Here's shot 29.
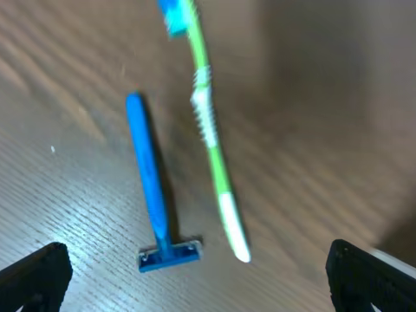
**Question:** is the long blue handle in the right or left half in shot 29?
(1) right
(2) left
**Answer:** 2

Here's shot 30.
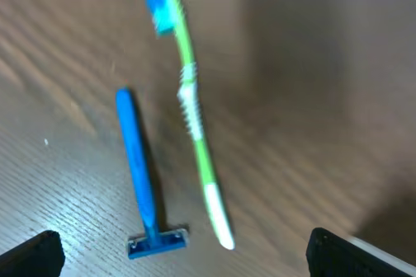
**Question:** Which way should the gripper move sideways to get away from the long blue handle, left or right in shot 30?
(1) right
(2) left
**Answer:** 1

